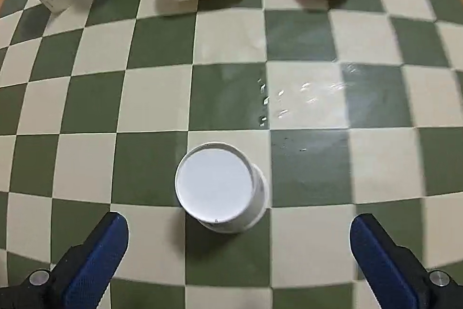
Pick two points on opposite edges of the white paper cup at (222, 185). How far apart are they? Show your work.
Physical span ≈ 5.3 cm
Edge pixels: (193, 218), (248, 159)
Span in pixels = √((248 - 193)² + (218 - 159)²) = 81 px
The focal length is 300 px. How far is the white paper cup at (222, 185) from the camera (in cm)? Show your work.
Distance from the camera = focal length · physical span / span in pixels = 300 · 5.3 / 81 = 19.6 cm
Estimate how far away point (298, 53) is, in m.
0.312
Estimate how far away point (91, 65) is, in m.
0.328
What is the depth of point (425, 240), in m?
0.243
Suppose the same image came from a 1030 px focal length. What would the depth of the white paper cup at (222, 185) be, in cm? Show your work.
Distance from the camera = focal length · physical span / span in pixels = 1030 · 5.3 / 81 = 67.4 cm
